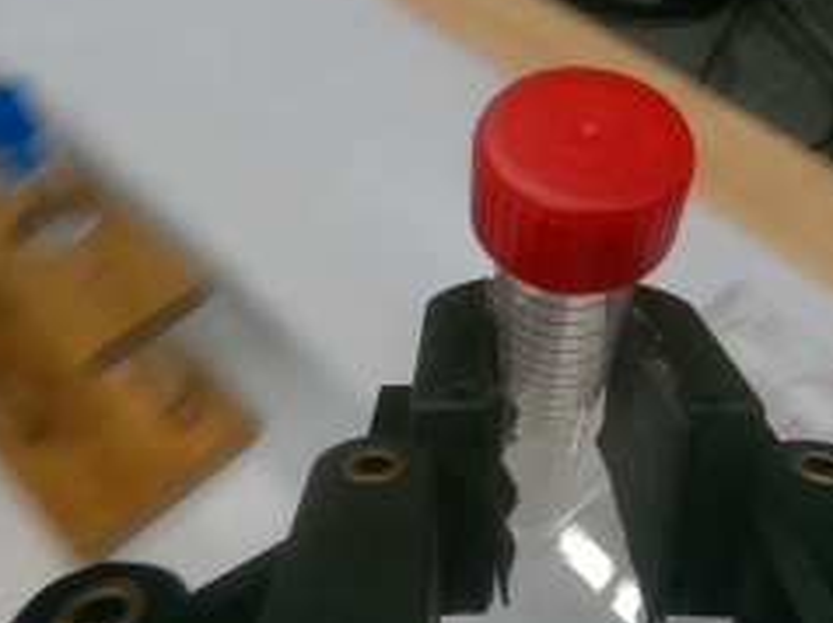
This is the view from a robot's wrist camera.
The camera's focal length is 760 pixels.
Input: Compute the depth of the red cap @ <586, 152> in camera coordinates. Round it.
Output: 6 centimetres
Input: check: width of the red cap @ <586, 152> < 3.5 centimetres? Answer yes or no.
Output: yes
